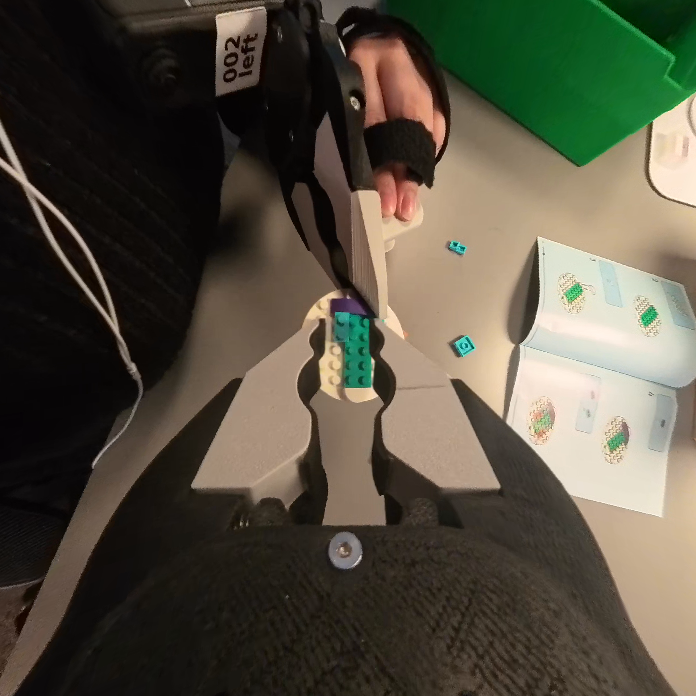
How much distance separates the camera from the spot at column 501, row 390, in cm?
27.9 centimetres
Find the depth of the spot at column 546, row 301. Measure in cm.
27.3 centimetres
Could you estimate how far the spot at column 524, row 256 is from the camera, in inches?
11.7 inches
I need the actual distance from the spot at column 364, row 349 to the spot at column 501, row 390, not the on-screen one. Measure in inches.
7.4 inches
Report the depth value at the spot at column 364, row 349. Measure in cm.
15.9 centimetres
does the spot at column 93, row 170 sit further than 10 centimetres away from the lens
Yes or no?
yes
